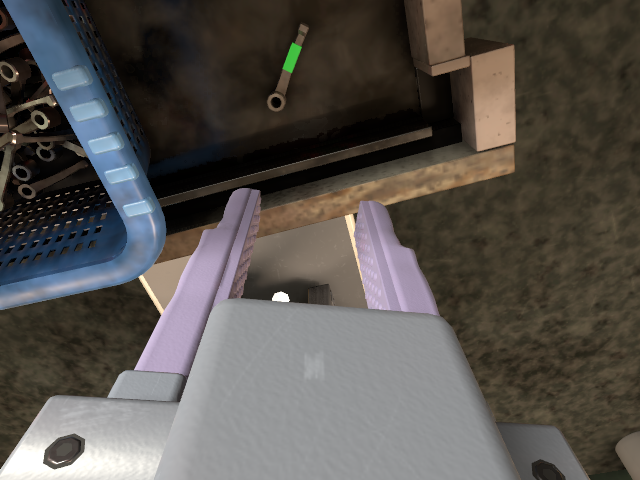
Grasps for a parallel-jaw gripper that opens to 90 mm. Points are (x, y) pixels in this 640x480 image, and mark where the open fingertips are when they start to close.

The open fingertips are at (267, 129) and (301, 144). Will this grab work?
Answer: No

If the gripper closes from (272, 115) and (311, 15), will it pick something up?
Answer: Yes

